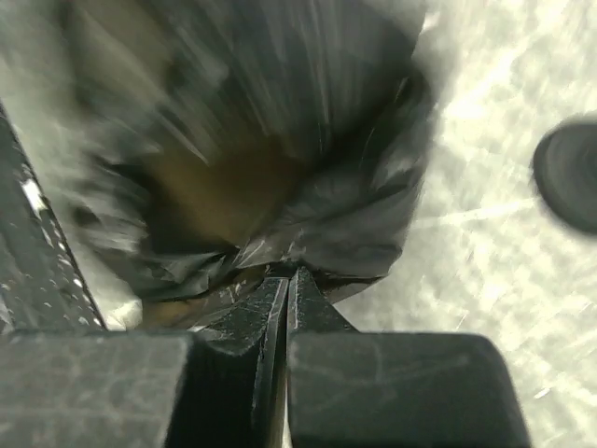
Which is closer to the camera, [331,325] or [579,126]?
[331,325]

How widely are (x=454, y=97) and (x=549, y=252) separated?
167mm

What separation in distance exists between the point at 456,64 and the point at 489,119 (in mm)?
65

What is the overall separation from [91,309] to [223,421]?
0.319 metres

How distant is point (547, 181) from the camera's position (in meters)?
0.326

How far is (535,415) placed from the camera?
0.951 ft

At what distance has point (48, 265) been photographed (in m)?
0.318

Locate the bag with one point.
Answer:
(280,149)

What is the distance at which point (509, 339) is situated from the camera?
303 millimetres

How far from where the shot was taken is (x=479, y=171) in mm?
337

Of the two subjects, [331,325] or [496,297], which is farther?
[496,297]

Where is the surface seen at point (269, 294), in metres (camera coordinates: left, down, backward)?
(0.010, 0.021, -0.105)

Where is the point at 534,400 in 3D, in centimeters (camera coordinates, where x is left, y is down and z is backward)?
(-18.4, 14.4, -29.2)

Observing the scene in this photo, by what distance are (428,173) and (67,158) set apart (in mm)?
337

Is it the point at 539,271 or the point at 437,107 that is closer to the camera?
the point at 539,271

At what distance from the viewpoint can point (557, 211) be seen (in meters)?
0.324

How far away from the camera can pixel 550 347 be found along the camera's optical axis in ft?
0.989

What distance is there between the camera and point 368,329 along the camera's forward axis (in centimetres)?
30.6
